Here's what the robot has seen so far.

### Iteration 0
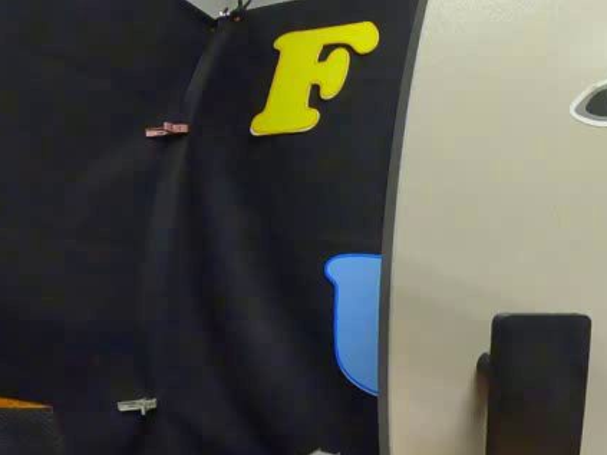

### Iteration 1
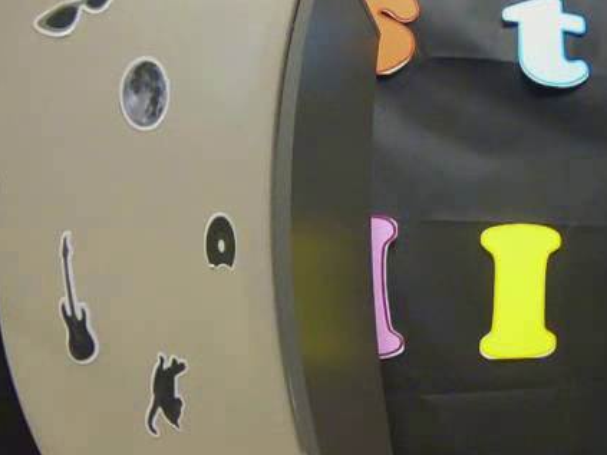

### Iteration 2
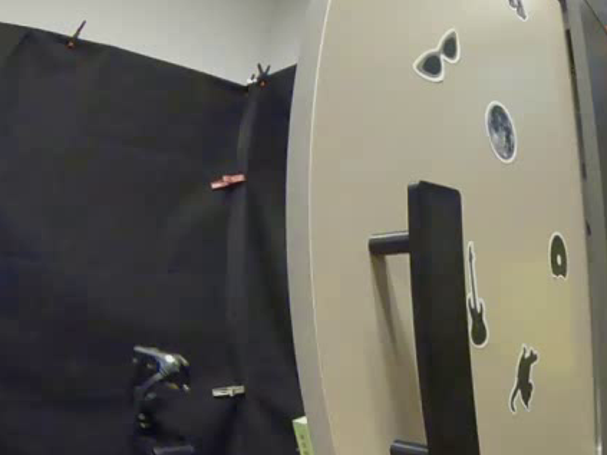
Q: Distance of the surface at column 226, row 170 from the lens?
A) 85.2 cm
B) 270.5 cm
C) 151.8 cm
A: C
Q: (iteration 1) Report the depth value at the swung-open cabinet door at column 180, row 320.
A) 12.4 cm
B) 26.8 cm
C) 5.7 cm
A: B
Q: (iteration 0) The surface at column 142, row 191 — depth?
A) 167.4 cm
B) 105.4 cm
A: B
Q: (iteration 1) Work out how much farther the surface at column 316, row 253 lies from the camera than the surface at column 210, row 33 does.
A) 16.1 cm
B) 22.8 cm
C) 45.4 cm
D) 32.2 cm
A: A
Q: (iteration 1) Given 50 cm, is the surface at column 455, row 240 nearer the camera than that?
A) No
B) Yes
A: A
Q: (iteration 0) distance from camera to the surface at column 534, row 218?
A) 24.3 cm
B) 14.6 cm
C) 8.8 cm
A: B
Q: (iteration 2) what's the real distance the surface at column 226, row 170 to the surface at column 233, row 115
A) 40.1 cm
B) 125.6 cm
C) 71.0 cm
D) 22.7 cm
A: D
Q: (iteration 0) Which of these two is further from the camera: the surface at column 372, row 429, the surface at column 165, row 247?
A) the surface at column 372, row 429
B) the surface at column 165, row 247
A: B
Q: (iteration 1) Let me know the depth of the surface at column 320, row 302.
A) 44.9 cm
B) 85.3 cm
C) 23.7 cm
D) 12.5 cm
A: A
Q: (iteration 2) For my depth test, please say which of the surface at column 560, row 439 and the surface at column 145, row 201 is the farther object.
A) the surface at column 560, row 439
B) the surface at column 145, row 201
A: B
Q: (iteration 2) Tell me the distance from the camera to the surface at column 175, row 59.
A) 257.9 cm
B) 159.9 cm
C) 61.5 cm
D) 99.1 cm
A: B
